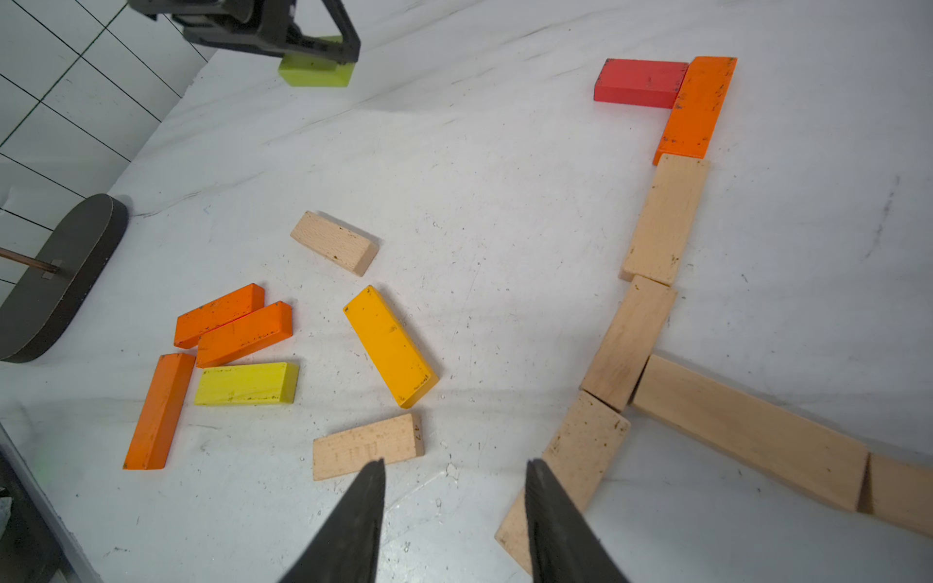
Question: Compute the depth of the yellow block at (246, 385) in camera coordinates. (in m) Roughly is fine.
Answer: 0.26 metres

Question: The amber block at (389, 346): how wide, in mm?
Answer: 30 millimetres

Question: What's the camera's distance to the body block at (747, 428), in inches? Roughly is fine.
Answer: 6 inches

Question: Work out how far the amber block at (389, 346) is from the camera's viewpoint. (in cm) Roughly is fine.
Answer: 23 centimetres

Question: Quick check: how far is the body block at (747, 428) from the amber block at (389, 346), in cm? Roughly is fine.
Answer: 21 centimetres

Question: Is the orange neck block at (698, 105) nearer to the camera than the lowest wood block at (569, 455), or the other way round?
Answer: the lowest wood block

